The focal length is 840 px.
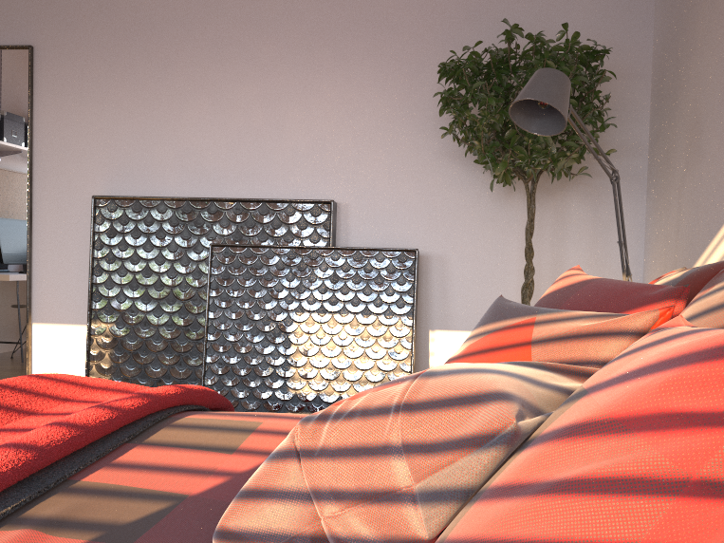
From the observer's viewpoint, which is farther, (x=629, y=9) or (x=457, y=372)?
(x=629, y=9)

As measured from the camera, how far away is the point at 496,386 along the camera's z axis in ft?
3.79

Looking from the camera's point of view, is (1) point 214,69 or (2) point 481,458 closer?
(2) point 481,458

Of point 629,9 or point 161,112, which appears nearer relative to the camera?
point 629,9

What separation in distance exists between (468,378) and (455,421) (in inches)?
3.7

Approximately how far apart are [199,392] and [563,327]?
3.58 ft

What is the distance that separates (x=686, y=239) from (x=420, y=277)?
1.36 m

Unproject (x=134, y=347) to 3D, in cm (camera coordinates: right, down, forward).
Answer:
(-115, 39, 424)

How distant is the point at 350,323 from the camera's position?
400 centimetres

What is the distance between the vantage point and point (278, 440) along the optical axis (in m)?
2.01

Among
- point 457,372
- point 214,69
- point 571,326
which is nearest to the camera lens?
point 457,372

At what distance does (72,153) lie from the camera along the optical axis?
440cm

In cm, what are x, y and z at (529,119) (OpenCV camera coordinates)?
(56, -51, 282)

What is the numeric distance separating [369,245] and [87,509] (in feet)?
9.24

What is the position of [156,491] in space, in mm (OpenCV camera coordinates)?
(-395, 422, 1606)

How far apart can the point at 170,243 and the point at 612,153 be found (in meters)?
2.21

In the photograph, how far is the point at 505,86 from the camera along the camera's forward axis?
366 centimetres

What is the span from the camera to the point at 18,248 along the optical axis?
444 cm

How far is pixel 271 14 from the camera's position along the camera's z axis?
4.23 meters

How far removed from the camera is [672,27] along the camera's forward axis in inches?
141

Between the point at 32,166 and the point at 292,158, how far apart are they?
4.56ft

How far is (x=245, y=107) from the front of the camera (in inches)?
168

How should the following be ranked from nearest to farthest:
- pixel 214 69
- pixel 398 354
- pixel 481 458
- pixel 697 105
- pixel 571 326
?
pixel 481 458 → pixel 571 326 → pixel 697 105 → pixel 398 354 → pixel 214 69
